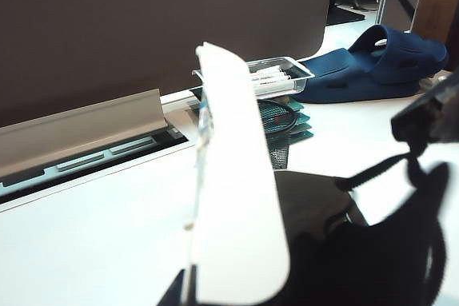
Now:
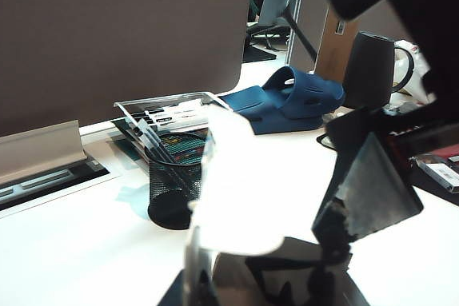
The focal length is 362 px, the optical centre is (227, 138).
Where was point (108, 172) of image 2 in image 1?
[187, 139]
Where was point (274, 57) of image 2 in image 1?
[362, 17]
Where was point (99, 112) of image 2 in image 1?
[179, 80]
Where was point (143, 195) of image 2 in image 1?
hidden
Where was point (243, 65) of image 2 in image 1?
[327, 27]
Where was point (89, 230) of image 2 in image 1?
[169, 195]
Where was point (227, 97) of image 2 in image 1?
[309, 62]
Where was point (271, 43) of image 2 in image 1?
[359, 3]
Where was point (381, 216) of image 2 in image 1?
moved
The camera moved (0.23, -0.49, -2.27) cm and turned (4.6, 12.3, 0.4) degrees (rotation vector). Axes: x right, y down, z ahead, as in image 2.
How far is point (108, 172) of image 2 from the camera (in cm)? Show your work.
Match in image 1: (187, 139)
Lens distortion: small
Without the rotation = (187, 139) rotated by (-4.6, -12.3, -0.4) degrees = (105, 170)
Shift in x = 105 - 108 = -3 px, too small to triangulate
Estimated depth: about 57.1 cm
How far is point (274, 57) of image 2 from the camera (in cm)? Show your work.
Match in image 1: (362, 17)
Lens distortion: small
Without the rotation = (362, 17) rotated by (-4.6, -12.3, -0.4) degrees = (276, 53)
Shift in y = 53 - 57 = -4 px, too small to triangulate
Estimated depth: about 129.2 cm
